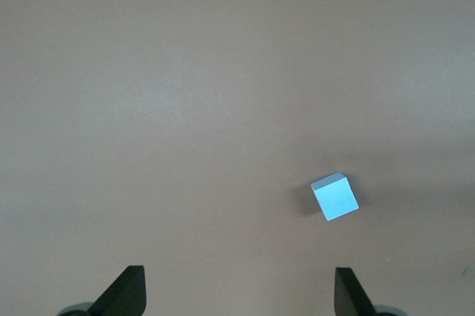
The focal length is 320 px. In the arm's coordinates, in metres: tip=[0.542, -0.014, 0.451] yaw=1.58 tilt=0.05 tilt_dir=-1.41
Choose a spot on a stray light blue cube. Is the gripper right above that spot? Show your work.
Stray light blue cube: pixel (335, 196)
Where the gripper would land: (267, 173)
Error right in the picture ≈ 0.119 m
Error up in the picture ≈ -0.032 m
Picture right, in the arm's axes = (cos(yaw), sin(yaw)) = (cos(1.58), sin(1.58)) = (-0.009, 1.000)
Picture up, in the arm's axes = (-sin(yaw), cos(yaw)) = (-1.000, -0.009)
Move = error right · picture right + error up · picture up = 0.119 · (-0.009, 1.000) + (-0.032) · (-1.000, -0.009) = (0.031, 0.119) m
Goal = tip + move = (0.542, -0.014) + (0.031, 0.119) = (0.573, 0.105) m
Distance to move = √(0.031² + 0.119²) = 0.123 m
Lined up (within 0.02 m)? 0.123 ≥ 0.02, so no
